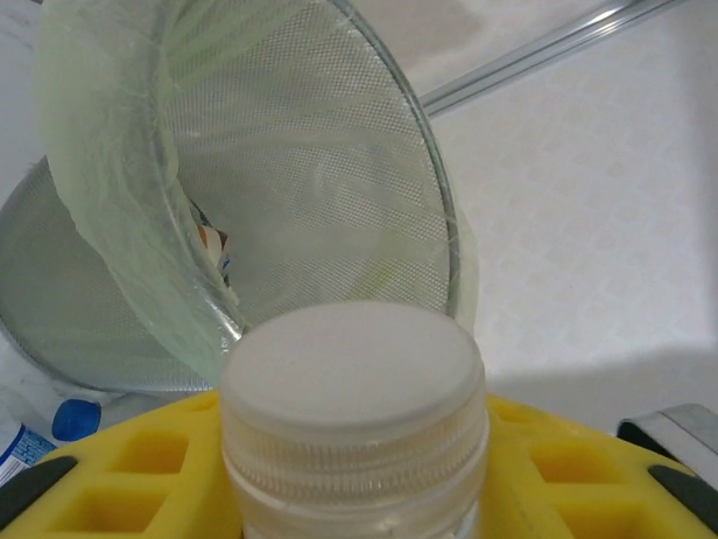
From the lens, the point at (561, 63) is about 71.2 cm away.
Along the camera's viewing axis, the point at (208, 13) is 25.8 cm out.
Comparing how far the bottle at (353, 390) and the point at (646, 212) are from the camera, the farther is the point at (646, 212).
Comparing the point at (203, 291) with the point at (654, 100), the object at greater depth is the point at (654, 100).
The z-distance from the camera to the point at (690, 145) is 61.5 cm.
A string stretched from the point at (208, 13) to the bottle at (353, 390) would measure 27.0 cm.
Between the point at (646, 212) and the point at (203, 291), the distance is 67.1 cm.
